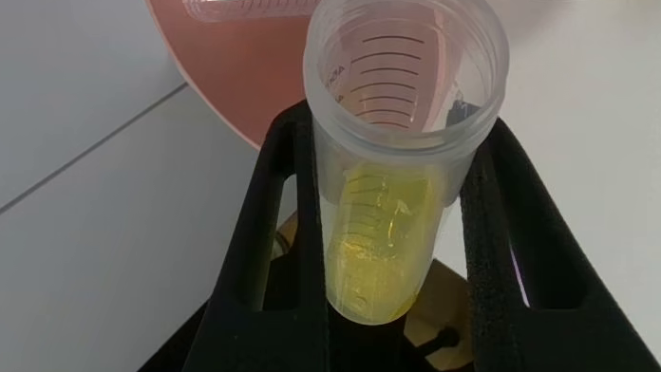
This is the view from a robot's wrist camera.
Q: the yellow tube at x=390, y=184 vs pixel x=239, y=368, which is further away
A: yellow tube at x=390, y=184
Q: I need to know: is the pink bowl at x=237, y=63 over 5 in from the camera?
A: Yes
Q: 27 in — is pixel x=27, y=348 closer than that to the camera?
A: Yes
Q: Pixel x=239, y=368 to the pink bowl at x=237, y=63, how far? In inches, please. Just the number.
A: 9.2
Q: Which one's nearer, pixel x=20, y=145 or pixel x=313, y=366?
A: pixel x=313, y=366
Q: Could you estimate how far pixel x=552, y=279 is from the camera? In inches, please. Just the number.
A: 3.4
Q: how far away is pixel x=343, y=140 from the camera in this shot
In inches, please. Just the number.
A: 4.0
